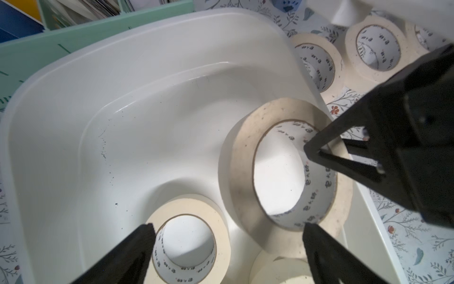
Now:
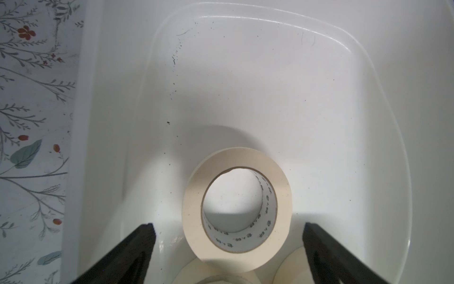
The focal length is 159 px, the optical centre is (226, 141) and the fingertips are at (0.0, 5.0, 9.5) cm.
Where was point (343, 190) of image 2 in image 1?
[280, 185]
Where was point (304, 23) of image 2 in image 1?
[192, 74]
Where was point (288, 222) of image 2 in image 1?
[227, 242]
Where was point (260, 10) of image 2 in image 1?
[153, 85]
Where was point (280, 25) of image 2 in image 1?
[176, 86]
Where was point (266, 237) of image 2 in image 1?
[214, 262]
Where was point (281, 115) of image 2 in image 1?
[203, 151]
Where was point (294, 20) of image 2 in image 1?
[183, 76]
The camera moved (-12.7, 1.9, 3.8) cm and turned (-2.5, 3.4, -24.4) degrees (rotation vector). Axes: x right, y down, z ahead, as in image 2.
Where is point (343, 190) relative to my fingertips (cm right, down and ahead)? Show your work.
Match in image 1: (280, 185)
Lens distortion: small
Without the rotation = (280, 185) rotated by (2.5, -3.4, 24.4) degrees = (249, 193)
Disparity in x = 249 - 343 = -94 px
Pixels from centre = 249 - 226 = 23 px
Depth = (focal length × move right - pixels from centre × move ahead) / disparity = (159 × (-12.7) - 23 × 3.8) / (-94) = (-2019.3 - 87.4) / (-94) = -2106.7 / (-94) = 22.4 cm
Right of the camera ≈ 16.5 cm
Down from the camera ≈ 6.4 cm
Offset = (right, down, depth) - fingertips = (16.5, 6.4, 22.4) - (0.0, 5.0, 9.5) = (16.5, 1.4, 12.9) cm
Between the fingers? no
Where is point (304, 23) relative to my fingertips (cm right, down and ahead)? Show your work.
Match in image 1: (192, 74)
Lens distortion: small
Without the rotation = (192, 74) rotated by (2.5, -3.4, 24.4) degrees = (215, 55)
Disparity in x = 215 - 304 = -89 px
Pixels from centre = 215 - 226 = -11 px
Depth = (focal length × move right - pixels from centre × move ahead) / disparity = (159 × (-12.7) - (-11) × 3.8) / (-89) = (-2019.3 - (-41.8)) / (-89) = -1977.5 / (-89) = 22.2 cm
Right of the camera ≈ 10.9 cm
Down from the camera ≈ -15.4 cm
Offset = (right, down, depth) - fingertips = (10.9, -15.4, 22.2) - (0.0, 5.0, 9.5) = (10.9, -20.4, 12.7) cm
Between the fingers? no
